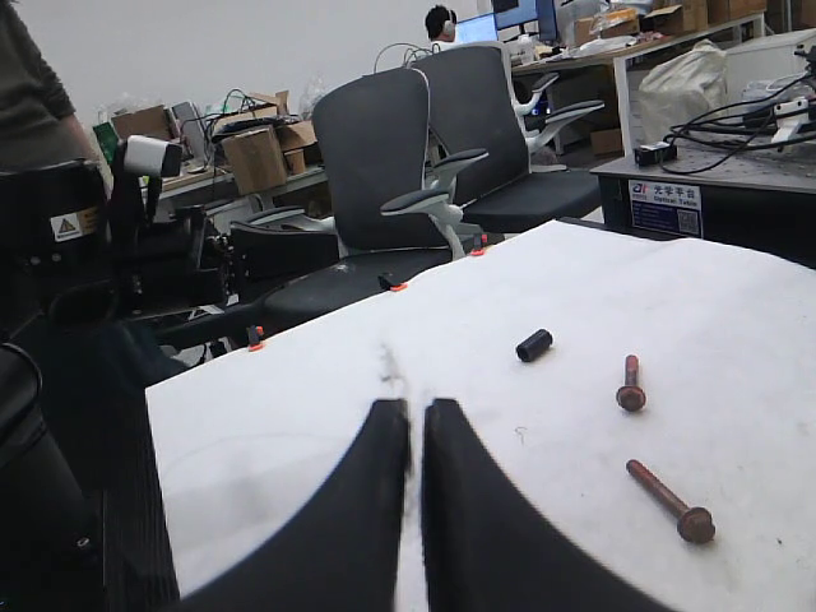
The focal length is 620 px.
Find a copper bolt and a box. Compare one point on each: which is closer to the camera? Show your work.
Copper bolt: pixel (695, 523), depth ≈ 33.4 cm
Box: pixel (253, 152), depth ≈ 226.6 cm
Compare the depths: 33.4 < 226.6
Closer to the camera: copper bolt
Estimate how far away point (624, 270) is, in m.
0.699
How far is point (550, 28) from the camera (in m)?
3.929
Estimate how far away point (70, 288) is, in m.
0.355
